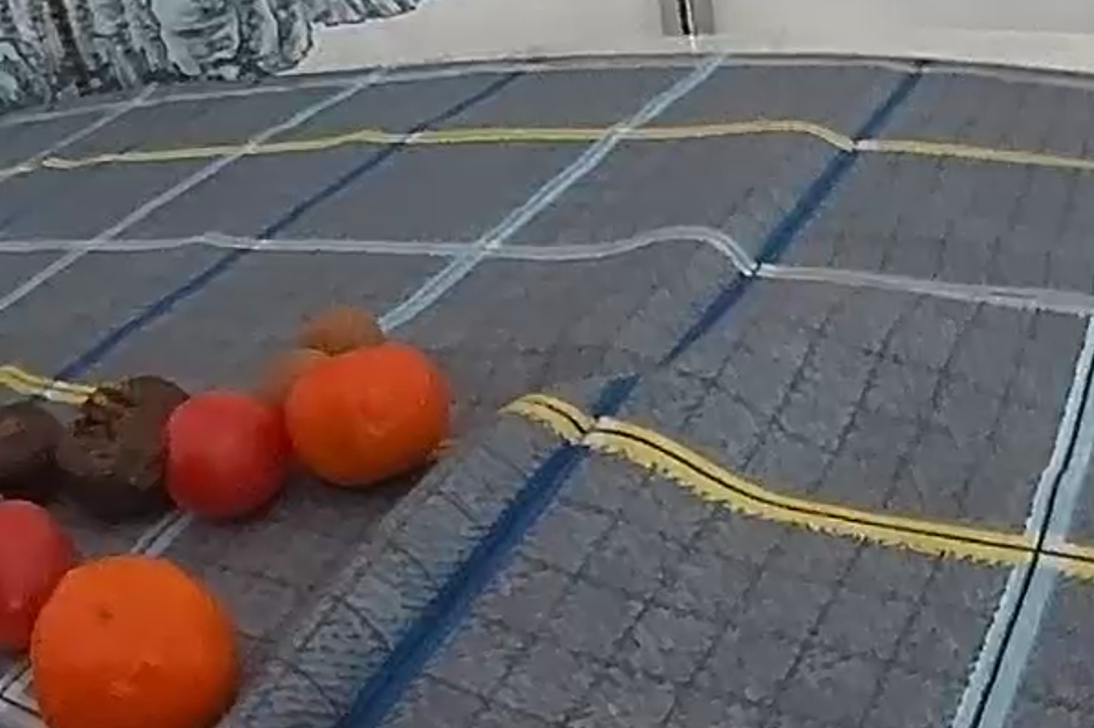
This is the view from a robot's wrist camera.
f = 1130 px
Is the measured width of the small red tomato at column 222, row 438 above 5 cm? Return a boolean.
False
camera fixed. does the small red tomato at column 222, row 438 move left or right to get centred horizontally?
Right.
